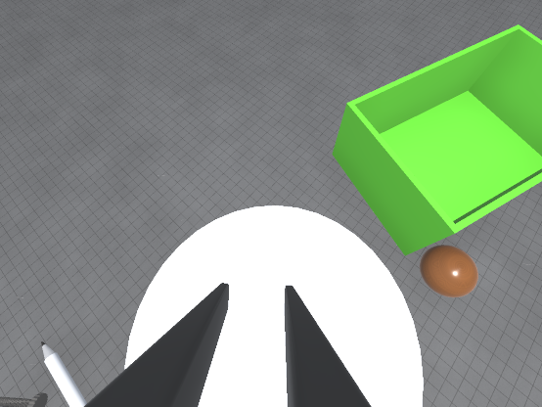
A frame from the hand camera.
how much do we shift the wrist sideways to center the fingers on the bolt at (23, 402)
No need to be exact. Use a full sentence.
To line the gripper up with the bolt at (23, 402), it needs to move 189 mm to the left.
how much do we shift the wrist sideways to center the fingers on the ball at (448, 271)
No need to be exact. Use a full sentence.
To line the gripper up with the ball at (448, 271), it needs to move 148 mm to the right.
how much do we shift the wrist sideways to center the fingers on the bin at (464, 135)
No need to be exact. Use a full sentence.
To line the gripper up with the bin at (464, 135), it needs to move 226 mm to the right.
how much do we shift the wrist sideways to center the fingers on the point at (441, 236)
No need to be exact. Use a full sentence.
To line the gripper up with the point at (441, 236), it needs to move 130 mm to the right.
